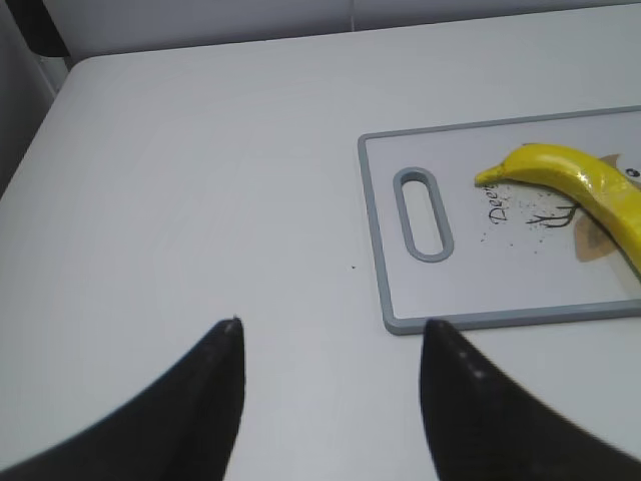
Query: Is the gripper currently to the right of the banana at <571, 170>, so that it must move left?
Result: no
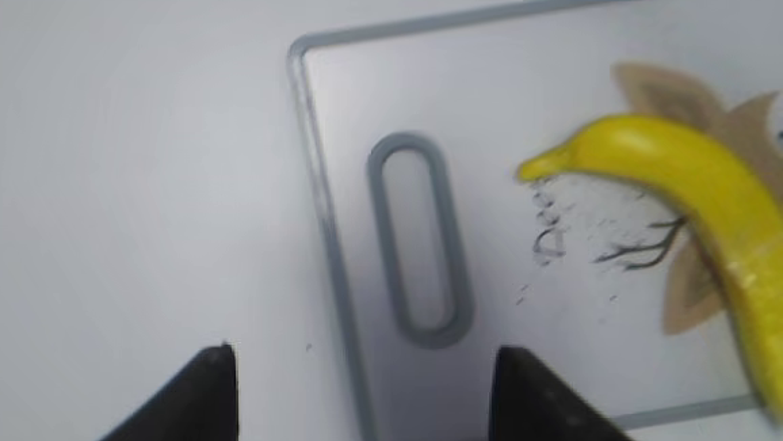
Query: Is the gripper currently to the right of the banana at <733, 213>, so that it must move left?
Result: no
